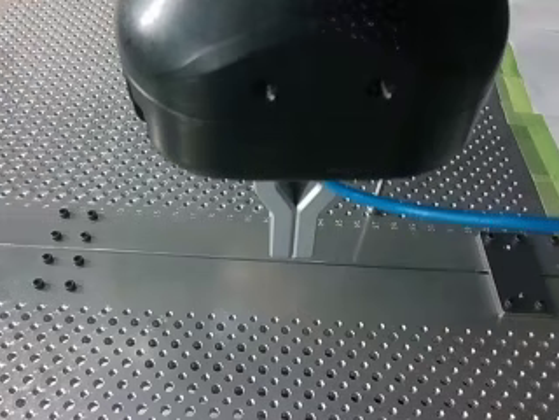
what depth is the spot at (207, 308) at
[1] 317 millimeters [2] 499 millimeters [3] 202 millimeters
[2] 499 millimeters
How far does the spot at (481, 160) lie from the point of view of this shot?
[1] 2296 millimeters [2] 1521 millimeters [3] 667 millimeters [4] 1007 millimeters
[3] 667 millimeters
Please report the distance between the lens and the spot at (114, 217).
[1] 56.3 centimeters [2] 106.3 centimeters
[1] 56.3 centimeters
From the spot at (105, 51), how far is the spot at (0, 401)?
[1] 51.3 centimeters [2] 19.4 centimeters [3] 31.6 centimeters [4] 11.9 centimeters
[1] 51.3 centimeters
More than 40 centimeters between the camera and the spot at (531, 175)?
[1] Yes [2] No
[1] Yes
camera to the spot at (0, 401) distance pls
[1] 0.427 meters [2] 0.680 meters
[1] 0.427 meters
